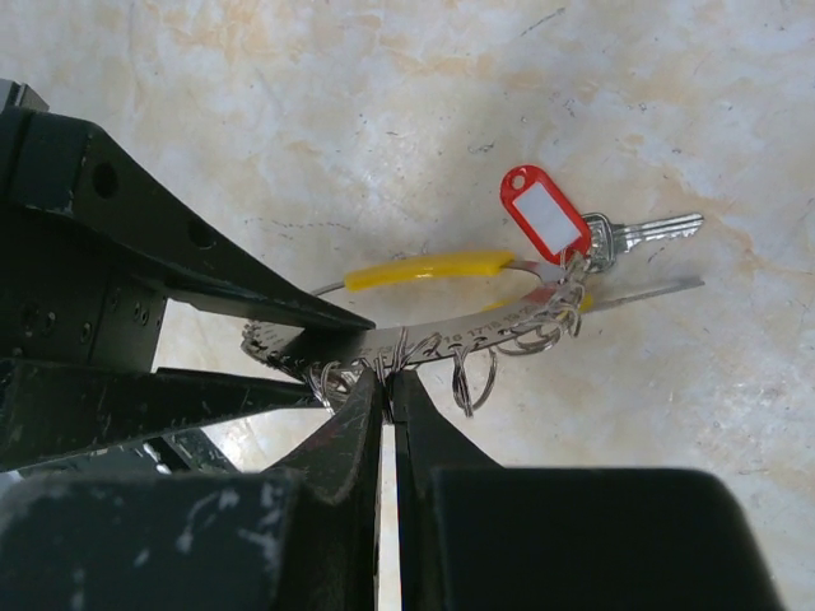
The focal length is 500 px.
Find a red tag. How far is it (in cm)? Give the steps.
Location: (539, 206)
Edge pixels: (510, 170), (573, 250)
Apparent size = √((573 - 510)² + (250 - 170)²) = 102 px
Real size ≈ 4.4 cm
Distance from the camera = focal length × real size / apparent size = 500 × 4.4 / 102 = 21.6 cm
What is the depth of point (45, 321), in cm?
11.5
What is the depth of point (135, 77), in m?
0.305
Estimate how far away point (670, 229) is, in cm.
19.5
